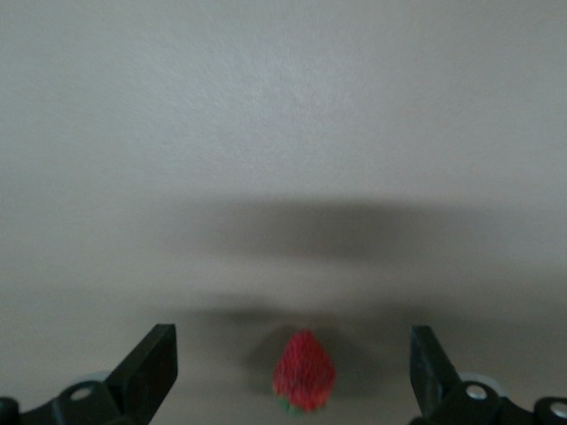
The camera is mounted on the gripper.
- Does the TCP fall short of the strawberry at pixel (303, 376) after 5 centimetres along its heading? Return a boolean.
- false
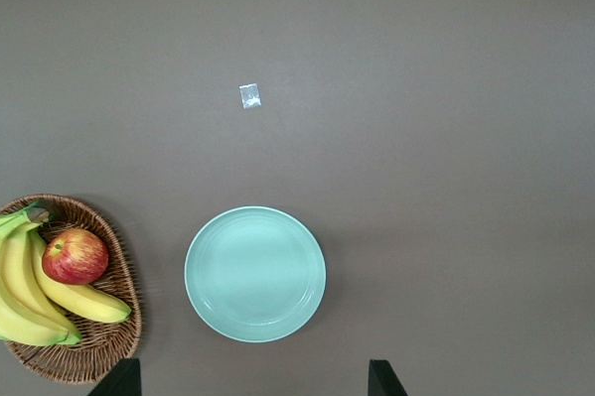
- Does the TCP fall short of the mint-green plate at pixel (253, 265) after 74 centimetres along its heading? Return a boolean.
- false
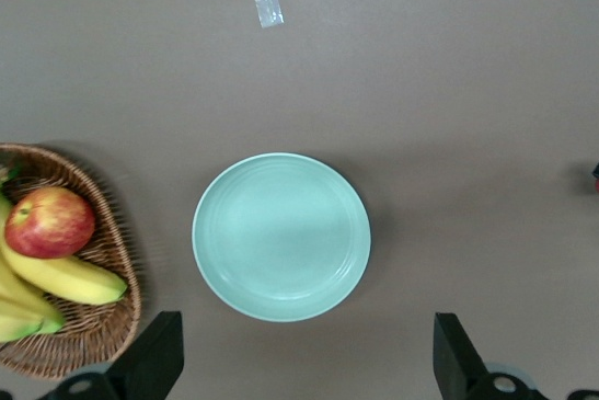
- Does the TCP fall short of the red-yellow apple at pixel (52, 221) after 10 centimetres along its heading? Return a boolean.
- true
